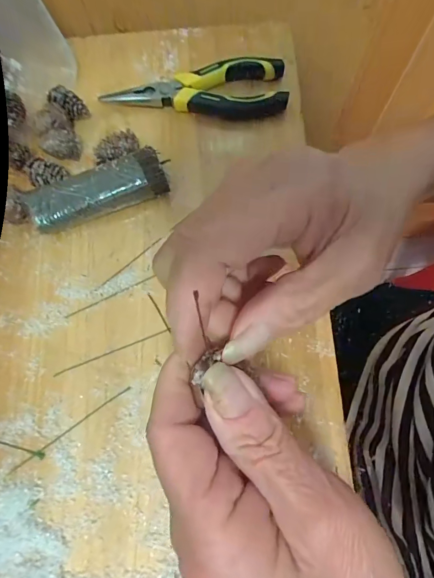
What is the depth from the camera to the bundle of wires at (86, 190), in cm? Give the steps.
Edge pixels: (29, 217), (162, 167)
Actual size across the line of sight ≈ 11.2 cm
Apparent size = √((162 - 29)² + (217 - 167)²) = 142 px
Focal length ≈ 340 px
Distance = focal length · actual size / apparent size = 340 · 11.2 / 142 = 26.8 cm
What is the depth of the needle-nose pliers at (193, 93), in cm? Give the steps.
Edge pixels: (99, 97), (289, 95)
Actual size across the line of sight ≈ 16.7 cm
Apparent size = √((289 - 99)² + (97 - 95)²) = 190 px
Distance = focal length · actual size / apparent size = 340 · 16.7 / 190 = 29.9 cm
